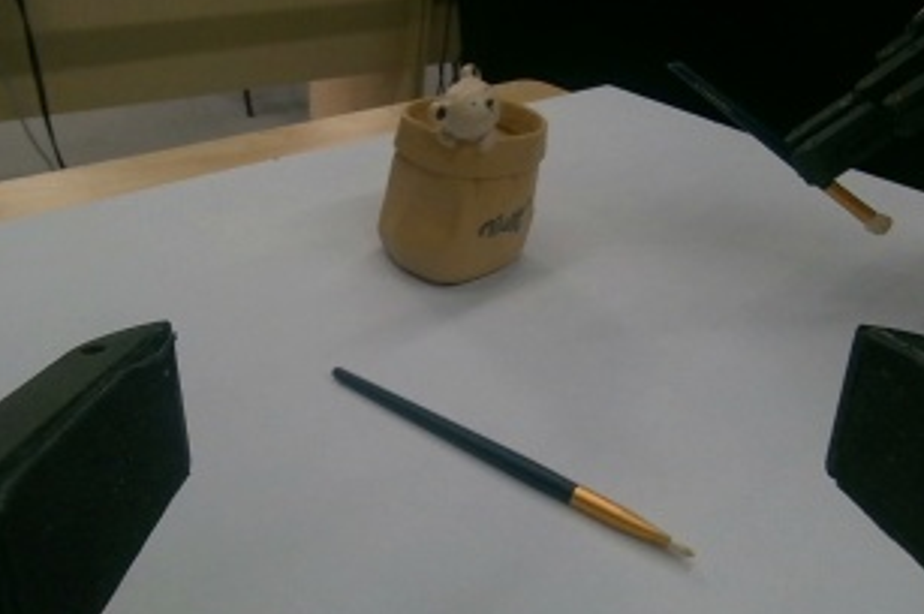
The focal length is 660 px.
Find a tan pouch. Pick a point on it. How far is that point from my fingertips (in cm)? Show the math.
Where the fingertips would meet: at (497, 348), depth ≈ 11.2 cm
Tan pouch: at (458, 200), depth ≈ 31.4 cm
Ahead = object depth - fingertip depth = 31.4 - 11.2 = 20.2 cm
Right of the fingertips ≈ 0.0 cm
Down from the fingertips ≈ -6.8 cm
Distance = sqrt(ahead^2 + right^2 + down^2) = sqrt(20.2^2 + 0.0^2 + (-6.8)^2) = 21.3 cm
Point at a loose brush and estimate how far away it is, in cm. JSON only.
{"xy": [501, 462], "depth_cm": 24.3}
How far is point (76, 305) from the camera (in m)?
0.30
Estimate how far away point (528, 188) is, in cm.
33.4
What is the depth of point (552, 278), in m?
0.36
